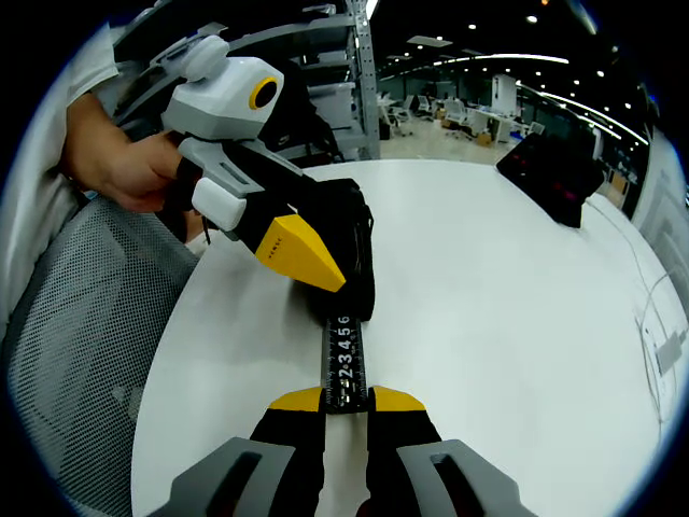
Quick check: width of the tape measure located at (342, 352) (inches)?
roughly 0.9 in
